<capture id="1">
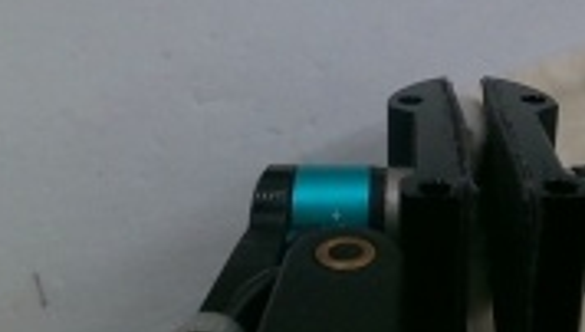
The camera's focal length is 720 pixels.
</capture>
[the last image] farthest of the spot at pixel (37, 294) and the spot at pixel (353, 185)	The spot at pixel (37, 294)
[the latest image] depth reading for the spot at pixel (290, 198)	84 mm
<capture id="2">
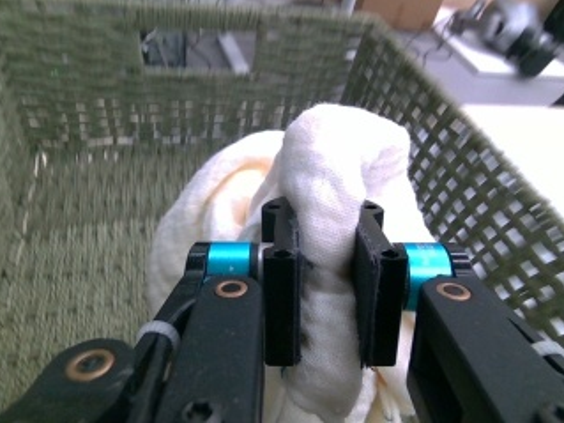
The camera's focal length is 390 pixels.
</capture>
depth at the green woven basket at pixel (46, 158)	293 mm
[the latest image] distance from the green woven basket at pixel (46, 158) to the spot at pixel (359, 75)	252 mm
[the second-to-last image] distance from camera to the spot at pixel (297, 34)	132 mm
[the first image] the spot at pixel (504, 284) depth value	84 mm
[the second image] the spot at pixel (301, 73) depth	304 mm
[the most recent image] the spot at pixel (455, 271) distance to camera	79 mm
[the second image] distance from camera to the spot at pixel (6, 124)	234 mm
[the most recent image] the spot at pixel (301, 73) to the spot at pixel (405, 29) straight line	2401 mm
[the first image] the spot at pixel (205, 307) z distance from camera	74 mm
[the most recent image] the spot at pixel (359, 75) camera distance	305 mm
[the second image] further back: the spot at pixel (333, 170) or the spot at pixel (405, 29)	The spot at pixel (405, 29)
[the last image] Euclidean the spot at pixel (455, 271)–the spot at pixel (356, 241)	22 mm
